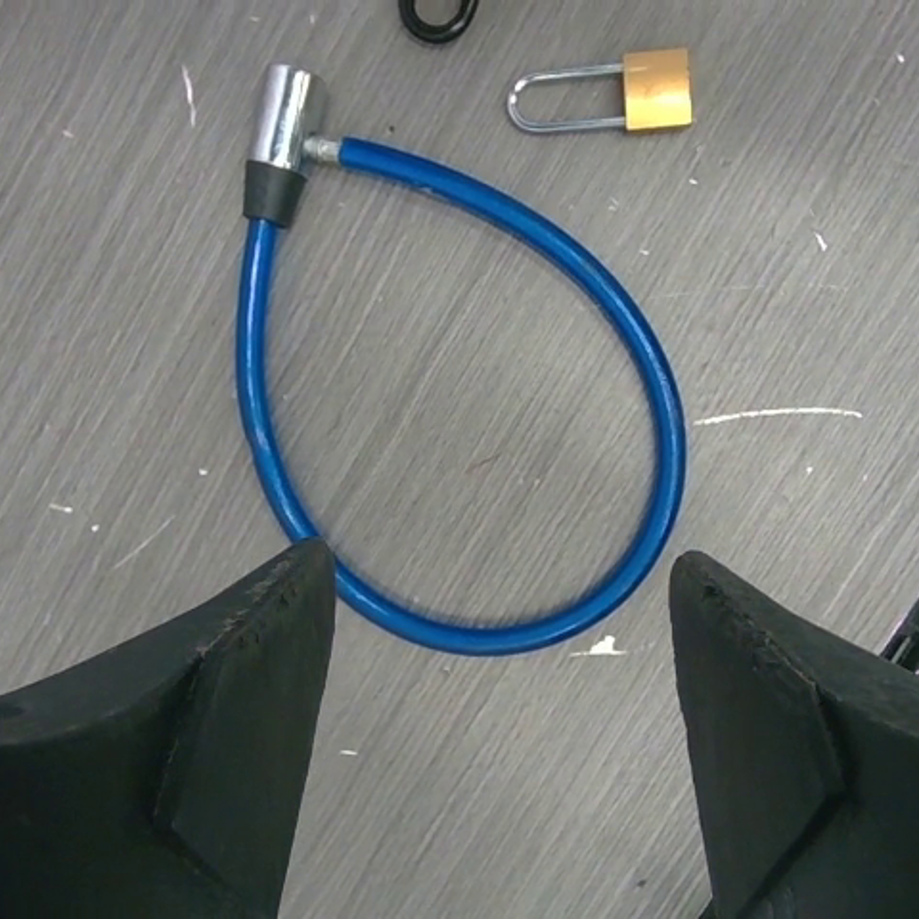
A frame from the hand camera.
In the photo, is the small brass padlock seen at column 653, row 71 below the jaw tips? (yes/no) No
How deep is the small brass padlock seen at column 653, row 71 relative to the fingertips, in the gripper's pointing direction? Around 24.5 cm
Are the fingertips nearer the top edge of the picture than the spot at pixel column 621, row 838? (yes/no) Yes
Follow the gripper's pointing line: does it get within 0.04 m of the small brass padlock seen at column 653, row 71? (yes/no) No
